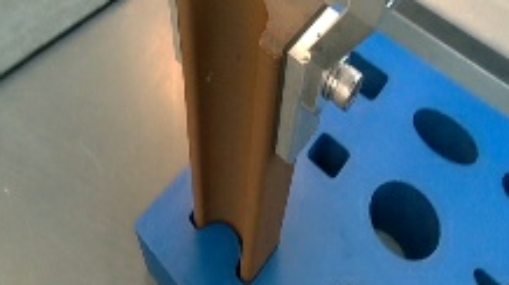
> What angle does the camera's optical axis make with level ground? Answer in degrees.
51°
